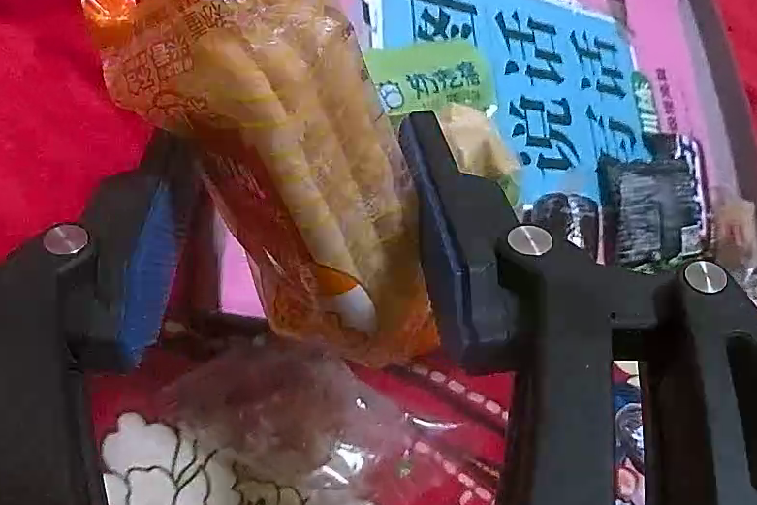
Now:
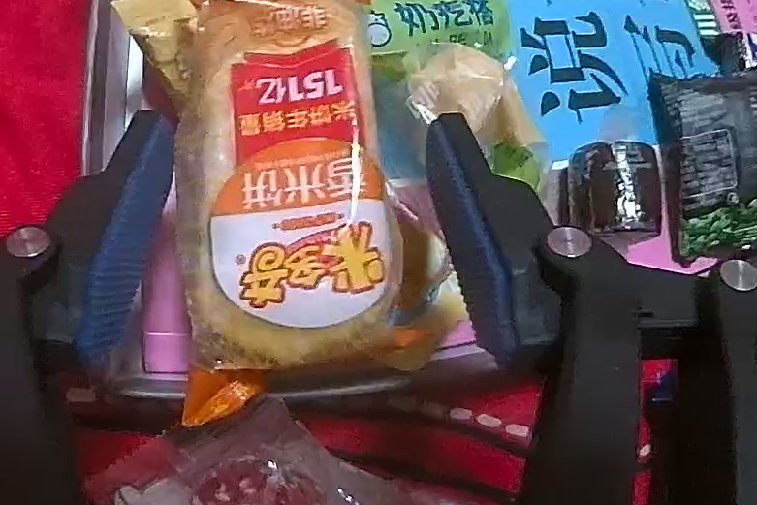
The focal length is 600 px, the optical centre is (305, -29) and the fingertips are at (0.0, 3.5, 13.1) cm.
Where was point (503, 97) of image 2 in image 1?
[487, 138]
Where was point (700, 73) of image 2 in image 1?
[638, 159]
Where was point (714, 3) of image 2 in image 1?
[659, 107]
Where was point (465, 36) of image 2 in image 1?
[458, 95]
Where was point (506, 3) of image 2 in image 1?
[501, 79]
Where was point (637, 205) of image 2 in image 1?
[582, 241]
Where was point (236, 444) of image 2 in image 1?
[291, 359]
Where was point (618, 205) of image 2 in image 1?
[568, 238]
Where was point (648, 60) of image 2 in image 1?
[600, 142]
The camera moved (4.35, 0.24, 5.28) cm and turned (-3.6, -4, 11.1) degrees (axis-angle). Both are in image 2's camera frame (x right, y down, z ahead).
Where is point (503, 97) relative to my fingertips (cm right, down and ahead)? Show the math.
Match in image 1: (487, 138)
Lens distortion: too large to triangulate
Depth by eye ≈ 14.7 cm
Right of the camera ≈ 5.1 cm
Down from the camera ≈ 3.3 cm
Offset = (right, down, depth) - fingertips = (5.1, 3.3, 14.7) - (0.0, 3.5, 13.1) = (5.1, -0.2, 1.6) cm
Is that point where the fingertips would close? no
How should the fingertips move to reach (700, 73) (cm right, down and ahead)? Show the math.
Match in image 1: (638, 159)
Lens distortion: too large to triangulate
Depth by eye ≈ 20.2 cm
Right of the camera ≈ 16.0 cm
Down from the camera ≈ 4.1 cm
Offset = (right, down, depth) - fingertips = (16.0, 4.1, 20.2) - (0.0, 3.5, 13.1) = (16.0, 0.6, 7.1) cm
Is that point where the fingertips would close? no
